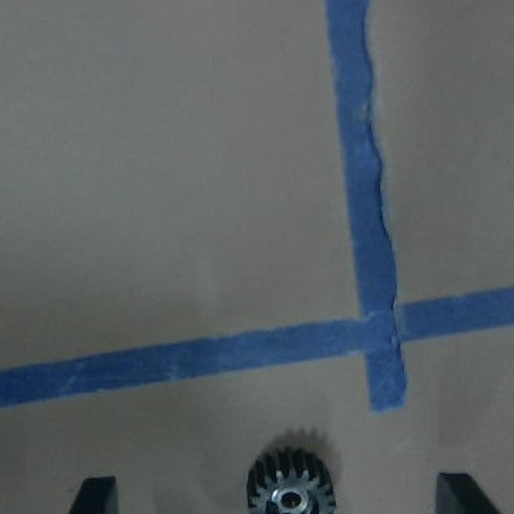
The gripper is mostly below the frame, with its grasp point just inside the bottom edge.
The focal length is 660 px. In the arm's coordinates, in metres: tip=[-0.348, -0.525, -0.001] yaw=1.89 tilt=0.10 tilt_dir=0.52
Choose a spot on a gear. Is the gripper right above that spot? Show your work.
Gear: pixel (291, 489)
Going straight down, the gripper lands at: (272, 489)
Offset right in the image ≈ 0.005 m
Offset up in the image ≈ 0.000 m
Image right, in the arm's axes = (cos(yaw), sin(yaw)) = (cos(1.89), sin(1.89)) = (-0.314, 0.949)
Image up, in the arm's axes = (-sin(yaw), cos(yaw)) = (-0.949, -0.314)
Move = offset right × image right + offset up × image up = 0.005 × (-0.314, 0.949) + 0.000 × (-0.949, -0.314) = (-0.002, 0.005) m
Target = tip + move = (-0.348, -0.525) + (-0.002, 0.005) = (-0.350, -0.520) m
Length of the move = √((-0.002)² + 0.005²) = 0.005 m
Lined up (within 0.02 m)? 0.005 < 0.02, so yes
